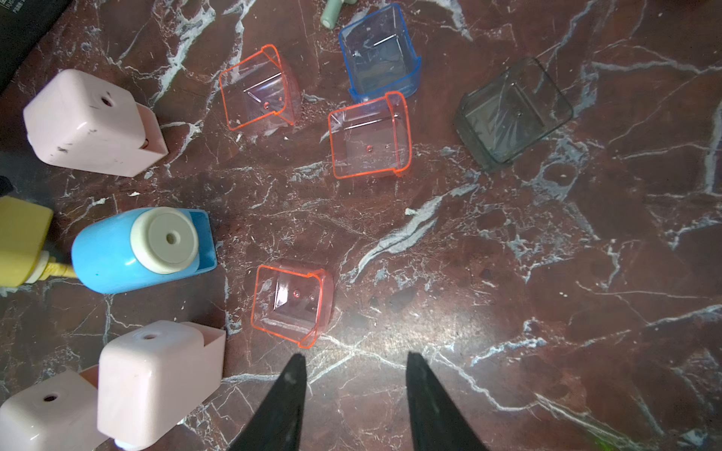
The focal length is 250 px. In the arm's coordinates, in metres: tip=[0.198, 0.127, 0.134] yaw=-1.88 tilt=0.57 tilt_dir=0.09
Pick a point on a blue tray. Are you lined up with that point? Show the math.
Blue tray: at (380, 55)
Spot straight below the gripper: (391, 294)
Error right in the picture ≈ -0.009 m
Error up in the picture ≈ 0.192 m
Picture right, in the arm's axes = (cos(yaw), sin(yaw)) = (cos(-1.88), sin(-1.88)) = (-0.304, -0.953)
Picture up, in the arm's axes = (-sin(yaw), cos(yaw)) = (0.953, -0.304)
Move = error right × picture right + error up × picture up = -0.009 × (-0.304, -0.953) + 0.192 × (0.953, -0.304) = (0.186, -0.050) m
Goal = tip + move = (0.198, 0.127) + (0.186, -0.050) = (0.384, 0.077) m
Length of the move = √(0.186² + (-0.050)²) = 0.193 m
Lined up (within 0.02 m)? 0.193 ≥ 0.02, so no
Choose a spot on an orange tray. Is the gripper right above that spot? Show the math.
Orange tray: at (291, 302)
Spot straight below the gripper: (391, 294)
Error right in the picture ≈ -0.093 m
Error up in the picture ≈ -0.012 m
Picture right, in the arm's axes = (cos(yaw), sin(yaw)) = (cos(-1.88), sin(-1.88)) = (-0.304, -0.953)
Picture up, in the arm's axes = (-sin(yaw), cos(yaw)) = (0.953, -0.304)
Move = error right × picture right + error up × picture up = -0.093 × (-0.304, -0.953) + (-0.012) × (0.953, -0.304) = (0.017, 0.092) m
Goal = tip + move = (0.198, 0.127) + (0.017, 0.092) = (0.215, 0.219) m
Length of the move = √(0.017² + 0.092²) = 0.094 m
Lined up (within 0.02 m)? 0.094 ≥ 0.02, so no
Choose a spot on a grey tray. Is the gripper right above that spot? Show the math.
Grey tray: at (512, 111)
Spot straight below the gripper: (391, 294)
Error right in the picture ≈ 0.094 m
Error up in the picture ≈ 0.137 m
Picture right, in the arm's axes = (cos(yaw), sin(yaw)) = (cos(-1.88), sin(-1.88)) = (-0.304, -0.953)
Picture up, in the arm's axes = (-sin(yaw), cos(yaw)) = (0.953, -0.304)
Move = error right × picture right + error up × picture up = 0.094 × (-0.304, -0.953) + 0.137 × (0.953, -0.304) = (0.102, -0.131) m
Goal = tip + move = (0.198, 0.127) + (0.102, -0.131) = (0.300, -0.004) m
Length of the move = √(0.102² + (-0.131)²) = 0.166 m
Lined up (within 0.02 m)? 0.166 ≥ 0.02, so no
